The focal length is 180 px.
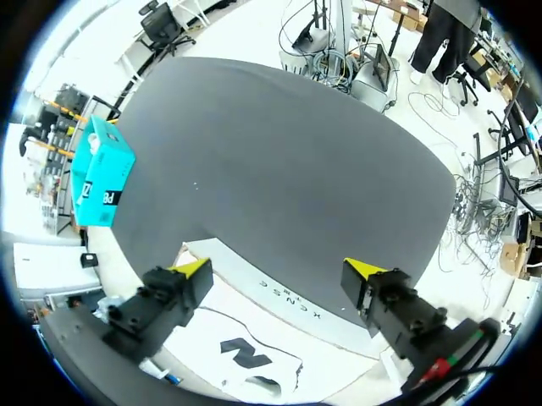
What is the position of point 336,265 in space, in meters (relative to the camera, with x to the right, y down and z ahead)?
(0.110, 0.118, 0.290)

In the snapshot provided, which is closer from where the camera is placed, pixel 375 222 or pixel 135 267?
pixel 375 222

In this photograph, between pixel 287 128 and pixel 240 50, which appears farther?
pixel 240 50

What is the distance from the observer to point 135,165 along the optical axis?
433 millimetres

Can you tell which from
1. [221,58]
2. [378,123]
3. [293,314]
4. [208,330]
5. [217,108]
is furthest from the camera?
[221,58]

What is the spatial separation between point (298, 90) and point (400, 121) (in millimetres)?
1099

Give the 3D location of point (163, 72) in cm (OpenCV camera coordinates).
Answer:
(-47.0, -53.3, 49.2)

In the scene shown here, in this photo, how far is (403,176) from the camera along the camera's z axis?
0.923 ft

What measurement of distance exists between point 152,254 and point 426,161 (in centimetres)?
69.8

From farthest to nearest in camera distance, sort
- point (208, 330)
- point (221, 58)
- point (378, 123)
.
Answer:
1. point (221, 58)
2. point (378, 123)
3. point (208, 330)

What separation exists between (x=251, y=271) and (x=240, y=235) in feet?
0.25

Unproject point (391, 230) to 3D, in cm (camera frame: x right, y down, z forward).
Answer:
(21.6, 5.8, 27.6)

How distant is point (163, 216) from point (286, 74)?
1.525 feet

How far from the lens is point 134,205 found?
414mm

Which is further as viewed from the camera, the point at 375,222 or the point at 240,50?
the point at 240,50

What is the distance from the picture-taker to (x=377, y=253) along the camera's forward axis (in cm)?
27.6

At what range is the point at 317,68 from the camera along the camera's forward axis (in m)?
0.94

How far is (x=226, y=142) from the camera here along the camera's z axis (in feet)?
1.20

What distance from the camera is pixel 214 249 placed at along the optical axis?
28.8 centimetres

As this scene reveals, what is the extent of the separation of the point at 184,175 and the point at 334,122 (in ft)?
1.16

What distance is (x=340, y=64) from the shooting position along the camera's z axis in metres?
0.86

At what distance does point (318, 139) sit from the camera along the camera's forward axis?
1.061 feet

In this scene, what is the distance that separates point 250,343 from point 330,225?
28.9cm
